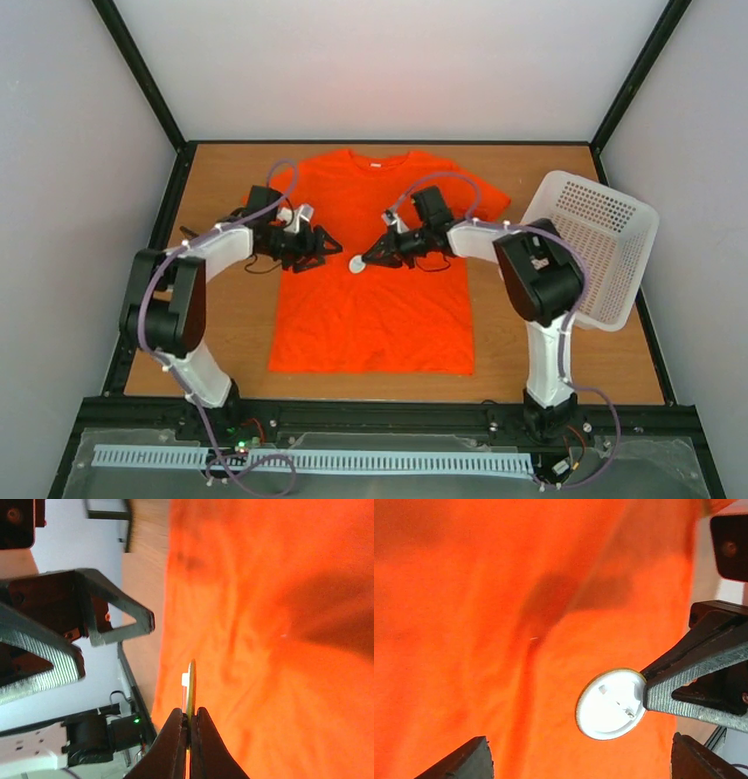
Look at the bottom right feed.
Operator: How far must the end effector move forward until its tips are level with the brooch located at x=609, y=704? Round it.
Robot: 0.04 m.
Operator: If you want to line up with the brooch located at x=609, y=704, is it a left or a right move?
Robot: Right.
